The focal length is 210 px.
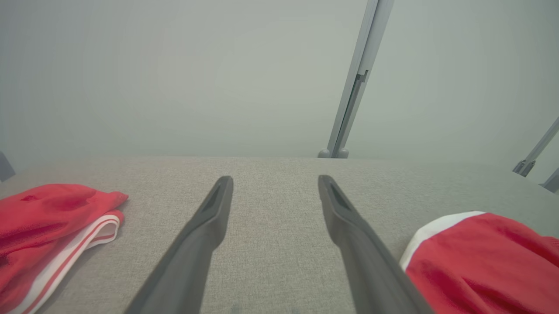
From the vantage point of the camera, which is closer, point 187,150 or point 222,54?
point 222,54

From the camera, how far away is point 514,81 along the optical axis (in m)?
0.713

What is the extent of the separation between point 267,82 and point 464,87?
26.15 inches

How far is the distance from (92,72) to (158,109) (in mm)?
157

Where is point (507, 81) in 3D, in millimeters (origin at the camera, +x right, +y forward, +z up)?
(800, 709, 302)

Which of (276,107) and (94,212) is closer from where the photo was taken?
(94,212)

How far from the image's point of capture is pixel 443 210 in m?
0.311

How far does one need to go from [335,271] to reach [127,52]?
60.7 cm

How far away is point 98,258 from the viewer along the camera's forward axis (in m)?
0.193

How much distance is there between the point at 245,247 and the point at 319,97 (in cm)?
52.5

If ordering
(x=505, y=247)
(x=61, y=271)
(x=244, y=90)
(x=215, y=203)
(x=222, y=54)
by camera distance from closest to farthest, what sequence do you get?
(x=215, y=203)
(x=61, y=271)
(x=505, y=247)
(x=222, y=54)
(x=244, y=90)

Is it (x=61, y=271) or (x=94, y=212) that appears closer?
(x=61, y=271)

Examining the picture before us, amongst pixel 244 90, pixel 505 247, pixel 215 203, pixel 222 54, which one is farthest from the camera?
pixel 244 90

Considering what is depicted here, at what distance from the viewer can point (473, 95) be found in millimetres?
720

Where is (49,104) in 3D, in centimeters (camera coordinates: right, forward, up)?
(-56.1, 49.4, 15.2)

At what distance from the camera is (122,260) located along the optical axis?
195 millimetres

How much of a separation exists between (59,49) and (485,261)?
80.2cm

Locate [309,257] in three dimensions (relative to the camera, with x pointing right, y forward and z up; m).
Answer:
(0.031, 0.219, -0.093)

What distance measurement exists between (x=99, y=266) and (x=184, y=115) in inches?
18.34

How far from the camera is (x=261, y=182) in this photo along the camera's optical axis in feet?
1.062

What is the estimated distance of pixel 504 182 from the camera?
0.438m

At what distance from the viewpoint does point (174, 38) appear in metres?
0.484

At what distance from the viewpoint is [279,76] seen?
0.579 m
